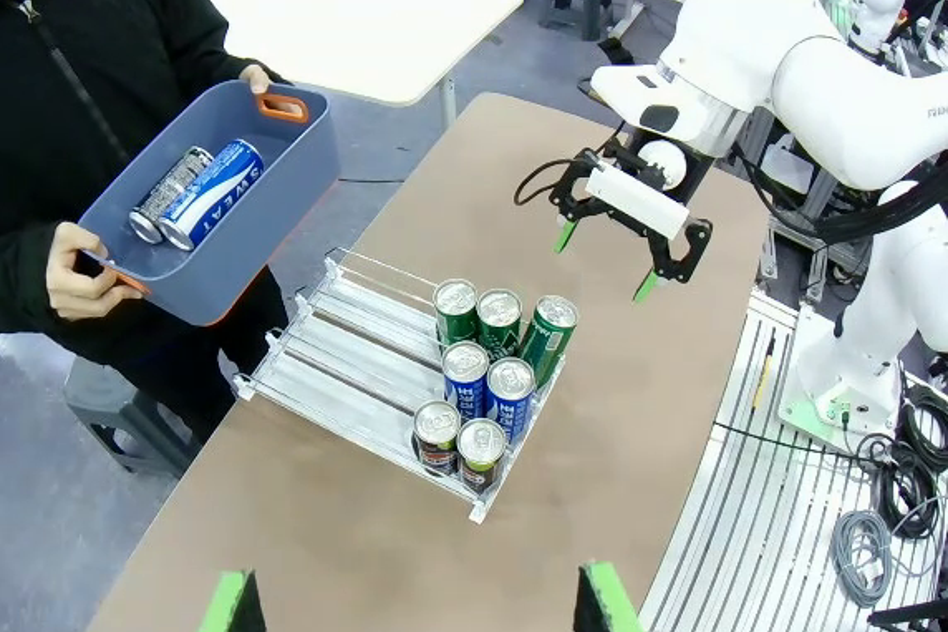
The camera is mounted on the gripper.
Of the rack at (353, 364) and the blue can at (511, 379), which has the smaller depth? -> The blue can, it seems.
Let's figure out how wide the blue can at (511, 379) is. Answer in cm. -> Roughly 4.6 centimetres.
